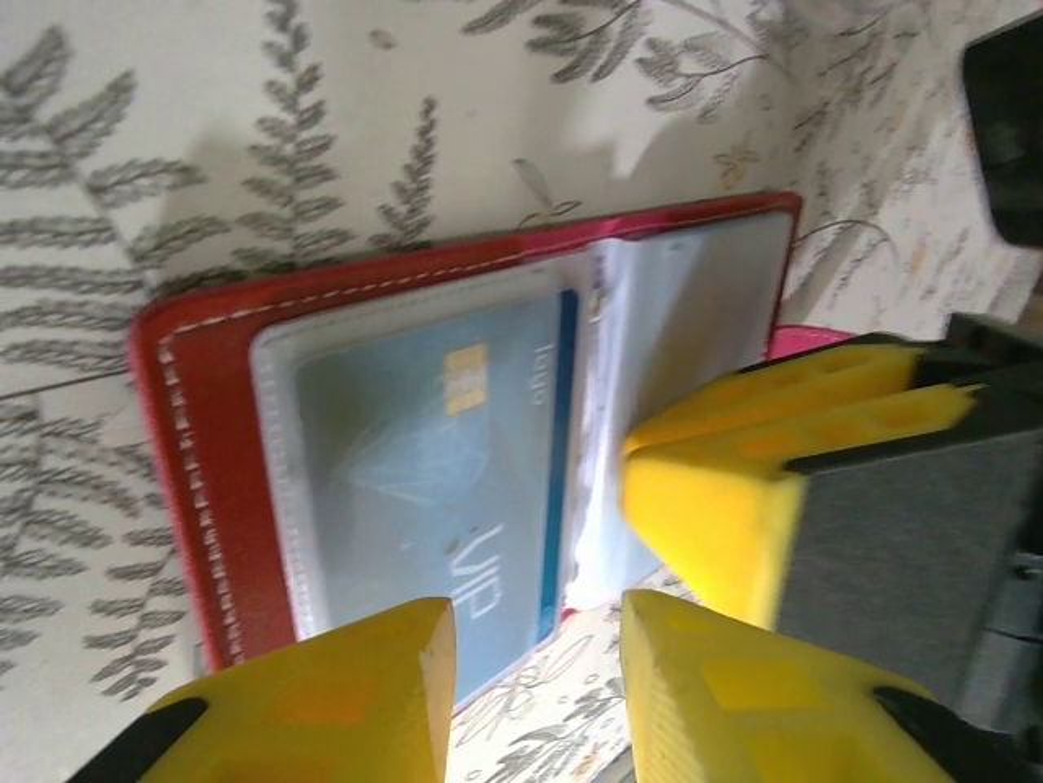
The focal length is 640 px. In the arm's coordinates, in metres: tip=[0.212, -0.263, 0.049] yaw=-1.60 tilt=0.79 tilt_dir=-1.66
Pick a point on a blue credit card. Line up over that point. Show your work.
Blue credit card: at (435, 424)
Where the gripper would land: (433, 543)
Offset right in the picture: about 0.003 m
Offset up in the picture: about 0.023 m
Picture right, in the arm's axes = (cos(yaw), sin(yaw)) = (cos(-1.60), sin(-1.60)) = (-0.029, -1.000)
Picture up, in the arm's axes = (-sin(yaw), cos(yaw)) = (1.000, -0.029)
Move = offset right * picture right + offset up * picture up = 0.003 * (-0.029, -1.000) + 0.023 * (1.000, -0.029) = (0.023, -0.004) m
Goal = tip + move = (0.212, -0.263) + (0.023, -0.004) = (0.235, -0.267) m
Distance to move = sqrt(0.023^2 + (-0.004)^2) = 0.023 m
Lined up before moving (within 0.02 m)? 0.023 >= 0.02, so no
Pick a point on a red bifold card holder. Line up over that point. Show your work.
Red bifold card holder: at (388, 431)
Where the gripper would land: (433, 543)
Offset right in the picture: about -0.006 m
Offset up in the picture: about 0.025 m
Picture right, in the arm's axes = (cos(yaw), sin(yaw)) = (cos(-1.60), sin(-1.60)) = (-0.029, -1.000)
Picture up, in the arm's axes = (-sin(yaw), cos(yaw)) = (1.000, -0.029)
Move = offset right * picture right + offset up * picture up = -0.006 * (-0.029, -1.000) + 0.025 * (1.000, -0.029) = (0.025, 0.005) m
Goal = tip + move = (0.212, -0.263) + (0.025, 0.005) = (0.237, -0.258) m
Distance to move = sqrt(0.025^2 + 0.005^2) = 0.025 m
Lined up before moving (within 0.02 m)? 0.025 >= 0.02, so no
